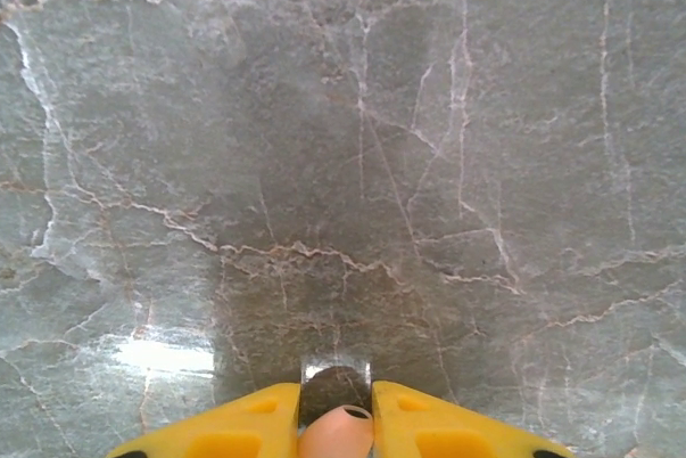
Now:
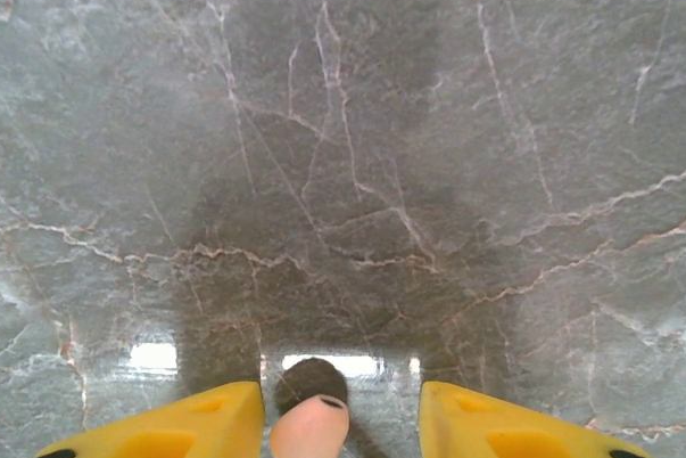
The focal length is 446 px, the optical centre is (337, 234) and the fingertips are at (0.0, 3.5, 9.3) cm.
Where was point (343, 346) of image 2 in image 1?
[415, 356]
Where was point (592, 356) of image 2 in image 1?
[644, 387]
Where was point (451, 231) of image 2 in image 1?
[538, 256]
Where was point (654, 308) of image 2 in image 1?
out of view
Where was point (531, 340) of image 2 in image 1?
[592, 367]
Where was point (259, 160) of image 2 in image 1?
[374, 167]
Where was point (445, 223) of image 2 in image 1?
[534, 248]
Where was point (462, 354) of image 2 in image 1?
[525, 375]
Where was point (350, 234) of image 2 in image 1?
[445, 248]
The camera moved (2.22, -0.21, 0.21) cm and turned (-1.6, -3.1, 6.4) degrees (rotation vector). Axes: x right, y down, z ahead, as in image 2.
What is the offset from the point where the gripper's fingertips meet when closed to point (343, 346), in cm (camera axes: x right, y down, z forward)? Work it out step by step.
In image 1: (415, 356)
Lens distortion: small
Corrected for the turn = (415, 356) rotated by (1.6, 3.1, -6.4) degrees = (452, 333)
Shift in x = 452 - 343 = 109 px
Pixels from centre = 452 - 337 = 115 px
Depth = (focal length * move right - pixels from centre * move ahead) / shift = (446 * 2.22 - 115 * 0.21) / 109 = (990.12 - 24.15) / 109 = 965.97 / 109 = 8.9 cm
Right of the camera = (x - centre x) * depth / focal length = (343 - 337) * 8.9 / 446 = 0.1 cm
Down from the camera = (y - centre y) * depth / focal length = (346 - 234) * 8.9 / 446 = 2.2 cm
From the fingertips = (right, down, depth) - fingertips = (0.1, 2.2, 8.9) - (0.0, 3.5, 9.3) = (0.1, -1.3, -0.4) cm
Would closing now pinch that exact spot? maybe
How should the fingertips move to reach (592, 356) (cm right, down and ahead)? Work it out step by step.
In image 1: (644, 387)
Lens distortion: small
Corrected for the turn = (644, 387) rotated by (1.6, 3.1, -6.4) degrees = (693, 342)
Shift in x = 693 - 592 = 101 px
Pixels from centre = 693 - 337 = 356 px
Depth = (focal length * move right - pixels from centre * move ahead) / shift = (446 * 2.22 - 356 * 0.21) / 101 = (990.12 - 74.76) / 101 = 915.36 / 101 = 9.1 cm
Right of the camera = (x - centre x) * depth / focal length = (592 - 337) * 9.1 / 446 = 5.2 cm
Down from the camera = (y - centre y) * depth / focal length = (356 - 234) * 9.1 / 446 = 2.5 cm
From the fingertips = (right, down, depth) - fingertips = (5.2, 2.5, 9.1) - (0.0, 3.5, 9.3) = (5.2, -1.0, -0.2) cm
Would closing now pinch that exact spot? no
